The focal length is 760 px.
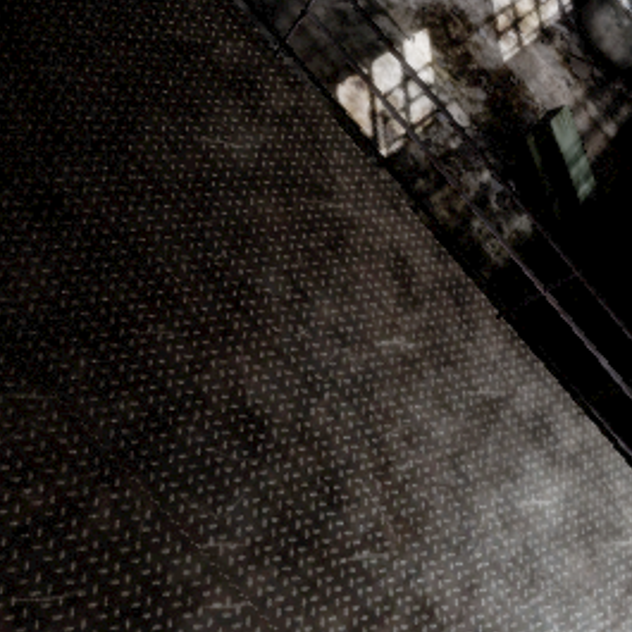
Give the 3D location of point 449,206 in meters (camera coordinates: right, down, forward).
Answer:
(1.94, -1.55, 11.33)

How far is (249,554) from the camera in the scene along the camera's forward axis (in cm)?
343

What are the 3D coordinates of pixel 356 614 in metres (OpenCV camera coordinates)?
(0.19, 1.45, 3.57)

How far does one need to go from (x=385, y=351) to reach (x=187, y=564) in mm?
1660

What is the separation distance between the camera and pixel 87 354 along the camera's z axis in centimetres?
344

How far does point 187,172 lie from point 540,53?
11.7 meters

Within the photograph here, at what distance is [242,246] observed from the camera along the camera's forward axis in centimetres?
411

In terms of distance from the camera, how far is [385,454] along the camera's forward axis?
4.02 m

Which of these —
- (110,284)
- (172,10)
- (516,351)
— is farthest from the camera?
(516,351)

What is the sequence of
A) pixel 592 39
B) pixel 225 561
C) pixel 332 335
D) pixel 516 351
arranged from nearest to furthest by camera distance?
pixel 225 561
pixel 332 335
pixel 516 351
pixel 592 39

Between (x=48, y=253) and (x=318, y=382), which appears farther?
(x=318, y=382)

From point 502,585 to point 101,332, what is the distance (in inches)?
98.5

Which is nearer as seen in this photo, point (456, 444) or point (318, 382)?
point (318, 382)

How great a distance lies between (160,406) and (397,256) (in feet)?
5.98

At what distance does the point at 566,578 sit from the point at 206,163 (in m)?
3.10

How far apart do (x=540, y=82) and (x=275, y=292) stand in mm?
11249

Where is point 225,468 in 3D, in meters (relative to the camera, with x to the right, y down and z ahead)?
(-0.43, 0.73, 3.55)

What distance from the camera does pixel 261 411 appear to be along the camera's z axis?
3.76 metres

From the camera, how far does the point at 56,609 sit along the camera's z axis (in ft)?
9.67

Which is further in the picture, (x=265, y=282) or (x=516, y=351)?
(x=516, y=351)

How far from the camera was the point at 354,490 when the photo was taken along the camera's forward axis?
3.85 metres

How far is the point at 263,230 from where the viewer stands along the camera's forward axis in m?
4.22

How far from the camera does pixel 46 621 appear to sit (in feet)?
9.56
